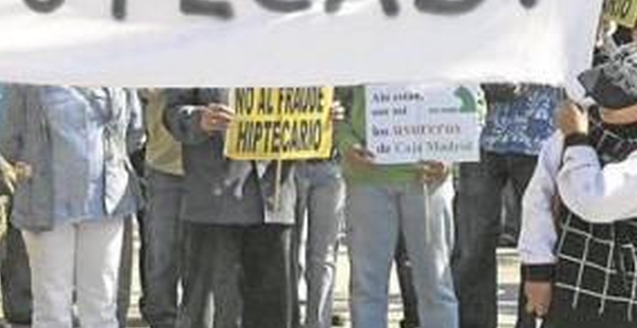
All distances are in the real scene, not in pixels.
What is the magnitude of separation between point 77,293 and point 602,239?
3.34m

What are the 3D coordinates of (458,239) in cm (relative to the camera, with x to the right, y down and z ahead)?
(66, 36, 1218)

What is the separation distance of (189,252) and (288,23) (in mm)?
3441

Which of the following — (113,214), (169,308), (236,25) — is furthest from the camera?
(169,308)

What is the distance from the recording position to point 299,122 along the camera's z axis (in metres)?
10.7

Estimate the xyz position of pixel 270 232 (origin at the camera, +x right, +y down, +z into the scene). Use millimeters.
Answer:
(-197, 280, 10518)

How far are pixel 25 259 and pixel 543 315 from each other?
6.21 meters

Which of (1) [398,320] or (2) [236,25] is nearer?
(2) [236,25]

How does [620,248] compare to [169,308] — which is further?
[169,308]

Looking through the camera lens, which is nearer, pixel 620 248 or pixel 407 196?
pixel 620 248

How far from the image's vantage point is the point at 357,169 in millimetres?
11041

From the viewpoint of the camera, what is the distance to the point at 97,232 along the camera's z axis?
33.7 ft

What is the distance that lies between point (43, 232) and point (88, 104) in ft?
1.76

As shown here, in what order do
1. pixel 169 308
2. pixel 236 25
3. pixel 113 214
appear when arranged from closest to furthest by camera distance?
1. pixel 236 25
2. pixel 113 214
3. pixel 169 308

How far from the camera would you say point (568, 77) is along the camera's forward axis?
7136 millimetres

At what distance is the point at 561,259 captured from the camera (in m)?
7.70

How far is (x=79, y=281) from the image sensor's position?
10.3 meters

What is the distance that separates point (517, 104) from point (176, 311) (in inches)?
80.8

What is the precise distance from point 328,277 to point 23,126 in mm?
2920

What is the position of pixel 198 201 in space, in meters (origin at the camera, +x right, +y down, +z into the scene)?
(-0.49, 0.15, 10.44)

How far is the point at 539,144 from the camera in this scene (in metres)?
11.8

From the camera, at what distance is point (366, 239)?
11.0m

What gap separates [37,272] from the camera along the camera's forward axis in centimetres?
1024
